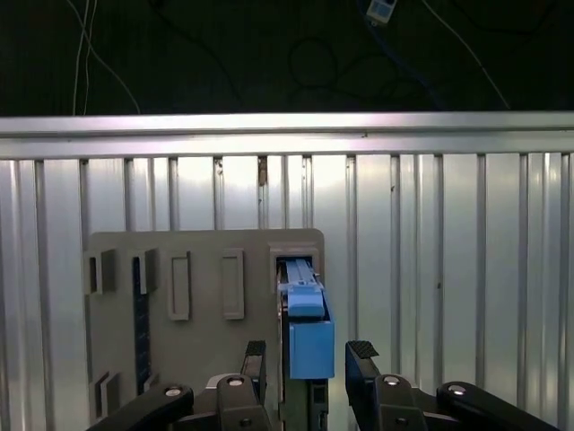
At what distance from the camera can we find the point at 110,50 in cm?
112.8

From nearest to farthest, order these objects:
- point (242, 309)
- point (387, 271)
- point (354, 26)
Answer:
point (242, 309) < point (387, 271) < point (354, 26)

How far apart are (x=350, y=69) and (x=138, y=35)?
68.5 centimetres

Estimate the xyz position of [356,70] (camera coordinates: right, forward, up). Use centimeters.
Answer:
(23.0, 113.8, 47.8)

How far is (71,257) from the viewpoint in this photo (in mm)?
318

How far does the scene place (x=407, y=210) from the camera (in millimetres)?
323

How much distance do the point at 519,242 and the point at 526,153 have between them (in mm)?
82

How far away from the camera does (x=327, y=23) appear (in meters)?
1.127

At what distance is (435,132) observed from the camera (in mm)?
320

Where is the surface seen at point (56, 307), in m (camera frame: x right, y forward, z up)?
(-0.207, 0.319, -0.080)

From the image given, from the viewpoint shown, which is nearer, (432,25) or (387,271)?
(387,271)

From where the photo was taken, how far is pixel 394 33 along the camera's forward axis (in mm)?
1134

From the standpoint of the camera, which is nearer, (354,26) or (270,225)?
(270,225)

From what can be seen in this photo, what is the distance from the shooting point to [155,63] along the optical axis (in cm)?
113.0

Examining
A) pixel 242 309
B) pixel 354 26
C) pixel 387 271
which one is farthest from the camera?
pixel 354 26

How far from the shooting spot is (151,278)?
0.300m

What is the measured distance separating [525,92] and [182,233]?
4.254ft

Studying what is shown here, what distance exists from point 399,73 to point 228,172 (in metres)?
1.019

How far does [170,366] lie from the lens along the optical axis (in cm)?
31.4

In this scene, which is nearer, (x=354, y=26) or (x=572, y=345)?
(x=572, y=345)

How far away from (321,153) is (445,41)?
1.084 metres

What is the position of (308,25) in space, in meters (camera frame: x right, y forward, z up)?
(0.074, 1.127, 0.617)

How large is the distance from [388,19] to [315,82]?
31.0cm
